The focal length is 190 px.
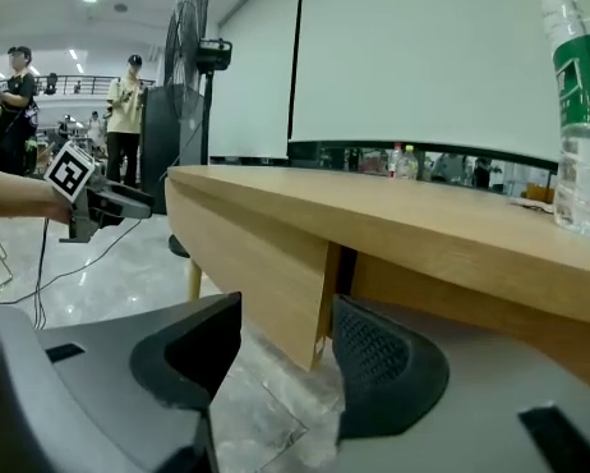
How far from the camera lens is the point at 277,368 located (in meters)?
0.457

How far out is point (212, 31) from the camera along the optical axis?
1.667 meters

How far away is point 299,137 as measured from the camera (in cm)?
123.0

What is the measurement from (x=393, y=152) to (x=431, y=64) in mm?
475

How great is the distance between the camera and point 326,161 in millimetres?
1188

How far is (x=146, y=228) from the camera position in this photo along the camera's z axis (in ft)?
3.670

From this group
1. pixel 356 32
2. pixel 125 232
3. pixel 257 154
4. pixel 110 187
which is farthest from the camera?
pixel 257 154

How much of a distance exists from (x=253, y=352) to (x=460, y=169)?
1.146m

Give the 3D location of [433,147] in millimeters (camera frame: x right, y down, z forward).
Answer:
(640, -383, 716)

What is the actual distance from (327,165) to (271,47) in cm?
121.1

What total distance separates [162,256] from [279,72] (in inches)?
60.53

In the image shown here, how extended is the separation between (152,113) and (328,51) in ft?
4.487

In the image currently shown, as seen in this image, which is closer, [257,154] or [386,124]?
[386,124]

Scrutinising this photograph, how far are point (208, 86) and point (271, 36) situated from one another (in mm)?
1077

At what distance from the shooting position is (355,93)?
0.874 metres

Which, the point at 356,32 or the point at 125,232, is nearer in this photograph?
the point at 356,32

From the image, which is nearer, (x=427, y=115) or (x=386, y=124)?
(x=427, y=115)

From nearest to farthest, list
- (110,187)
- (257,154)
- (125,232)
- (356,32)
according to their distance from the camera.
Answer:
(110,187)
(356,32)
(125,232)
(257,154)

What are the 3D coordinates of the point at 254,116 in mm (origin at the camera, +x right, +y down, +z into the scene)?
(-365, -1068, 1516)

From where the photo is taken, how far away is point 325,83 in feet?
3.214

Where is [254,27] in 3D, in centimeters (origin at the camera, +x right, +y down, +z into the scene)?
(-40.2, -205.9, 124.4)

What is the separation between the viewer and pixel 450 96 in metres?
0.576

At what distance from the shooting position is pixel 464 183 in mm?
762
